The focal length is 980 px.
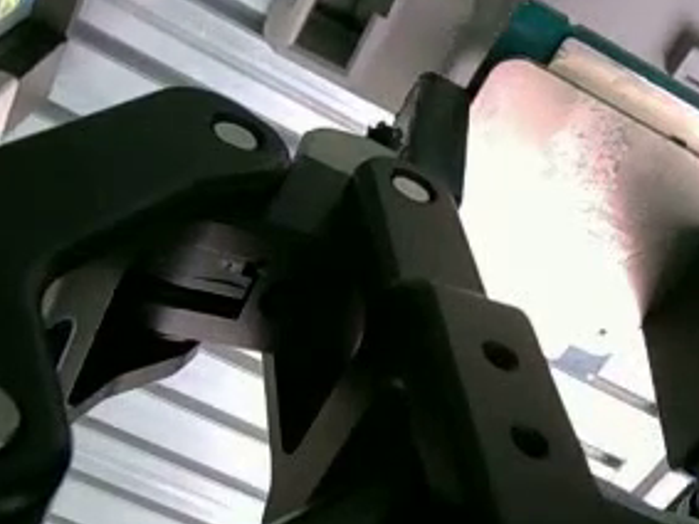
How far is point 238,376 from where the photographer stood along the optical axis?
0.493m

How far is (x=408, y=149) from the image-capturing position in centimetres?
13.3

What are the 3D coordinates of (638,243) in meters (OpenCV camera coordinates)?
(0.045, -0.003, 0.149)

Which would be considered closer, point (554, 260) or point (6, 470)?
point (6, 470)

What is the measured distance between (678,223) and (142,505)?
45.9 cm

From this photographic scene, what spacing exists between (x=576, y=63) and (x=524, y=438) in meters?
0.073

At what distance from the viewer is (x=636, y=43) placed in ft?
1.192

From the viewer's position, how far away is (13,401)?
73 mm

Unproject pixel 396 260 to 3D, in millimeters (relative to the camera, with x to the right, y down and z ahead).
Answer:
(5, 0, 99)

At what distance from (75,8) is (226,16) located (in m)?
0.055

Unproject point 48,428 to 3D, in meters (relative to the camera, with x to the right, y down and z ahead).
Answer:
(-0.021, 0.012, 0.072)

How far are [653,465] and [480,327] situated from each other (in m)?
0.433

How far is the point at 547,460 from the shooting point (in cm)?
7.8

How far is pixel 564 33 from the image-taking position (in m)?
0.136

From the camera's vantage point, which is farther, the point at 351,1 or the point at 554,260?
the point at 351,1

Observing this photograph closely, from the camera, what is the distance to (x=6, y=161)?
0.095 metres

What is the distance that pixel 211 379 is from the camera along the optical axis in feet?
1.628

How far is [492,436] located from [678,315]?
0.265ft

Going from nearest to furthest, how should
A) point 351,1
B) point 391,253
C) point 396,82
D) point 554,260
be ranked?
point 391,253 → point 554,260 → point 351,1 → point 396,82

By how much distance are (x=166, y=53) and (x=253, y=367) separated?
0.160 m

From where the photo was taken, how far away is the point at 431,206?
112mm

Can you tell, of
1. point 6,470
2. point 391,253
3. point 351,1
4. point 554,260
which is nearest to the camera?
point 6,470

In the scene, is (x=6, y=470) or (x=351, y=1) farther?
(x=351, y=1)
